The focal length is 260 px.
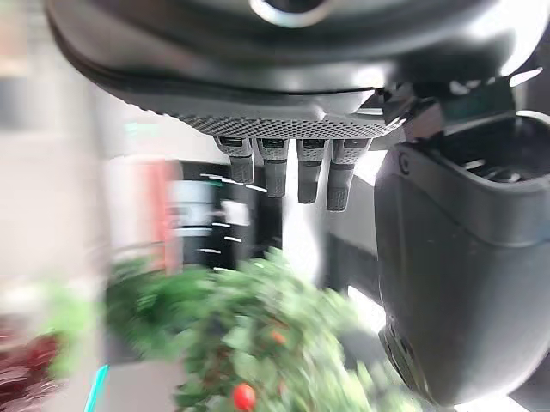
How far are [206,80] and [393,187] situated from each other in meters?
0.053

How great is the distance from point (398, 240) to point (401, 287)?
0.66 inches

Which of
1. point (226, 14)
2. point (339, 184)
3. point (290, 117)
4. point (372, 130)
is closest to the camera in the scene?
point (226, 14)

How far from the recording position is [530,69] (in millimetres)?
48

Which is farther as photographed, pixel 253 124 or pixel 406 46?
pixel 253 124

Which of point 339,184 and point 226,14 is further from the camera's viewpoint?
point 339,184

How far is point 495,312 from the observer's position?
58 mm

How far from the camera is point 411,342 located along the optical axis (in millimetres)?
85

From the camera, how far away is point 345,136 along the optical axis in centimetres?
9.4

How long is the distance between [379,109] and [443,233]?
3.4 cm

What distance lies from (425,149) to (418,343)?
0.060m

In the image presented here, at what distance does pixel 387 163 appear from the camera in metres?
0.073

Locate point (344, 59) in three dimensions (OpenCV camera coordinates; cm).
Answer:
(1.0, -2.7, 4.5)

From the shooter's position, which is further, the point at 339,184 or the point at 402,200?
the point at 339,184

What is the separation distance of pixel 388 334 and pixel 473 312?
1.77 inches

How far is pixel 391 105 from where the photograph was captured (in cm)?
6.2

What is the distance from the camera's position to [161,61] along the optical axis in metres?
0.048

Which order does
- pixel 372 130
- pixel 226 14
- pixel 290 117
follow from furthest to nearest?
1. pixel 372 130
2. pixel 290 117
3. pixel 226 14

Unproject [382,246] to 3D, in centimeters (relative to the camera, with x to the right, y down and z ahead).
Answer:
(3.1, 1.1, 8.5)

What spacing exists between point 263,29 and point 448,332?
0.266 ft

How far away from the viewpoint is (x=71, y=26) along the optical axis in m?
0.042

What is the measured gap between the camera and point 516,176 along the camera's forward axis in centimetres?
5.3

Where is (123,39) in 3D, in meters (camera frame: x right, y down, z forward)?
(-0.028, -0.030, 0.044)
